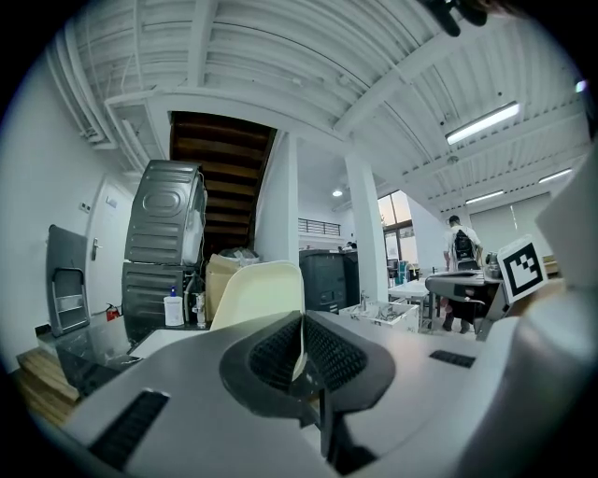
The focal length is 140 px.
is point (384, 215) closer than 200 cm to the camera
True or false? false
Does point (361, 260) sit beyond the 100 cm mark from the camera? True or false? true
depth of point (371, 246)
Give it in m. 1.368 m
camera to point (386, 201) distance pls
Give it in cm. 515.5 cm
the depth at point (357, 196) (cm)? 155.8 cm
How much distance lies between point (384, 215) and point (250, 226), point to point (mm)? 5168 mm
